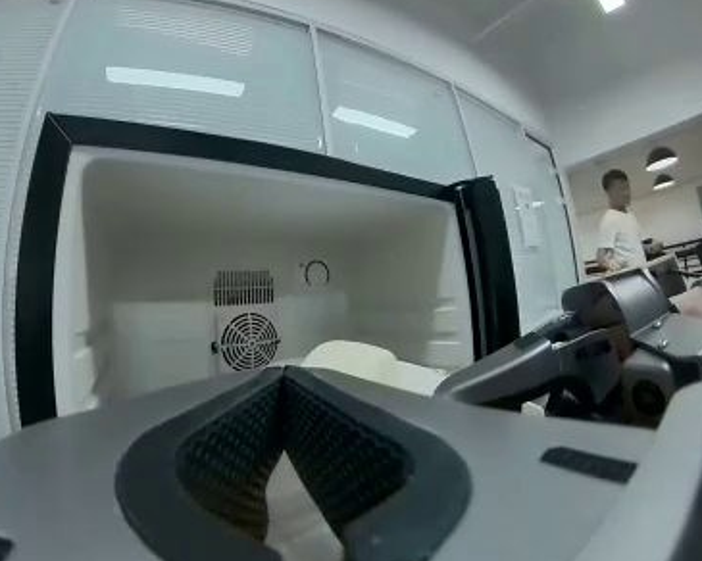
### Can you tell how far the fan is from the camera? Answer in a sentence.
It's 14.3 inches away.

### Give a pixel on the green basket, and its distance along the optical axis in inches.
I don't see any green basket in this image.

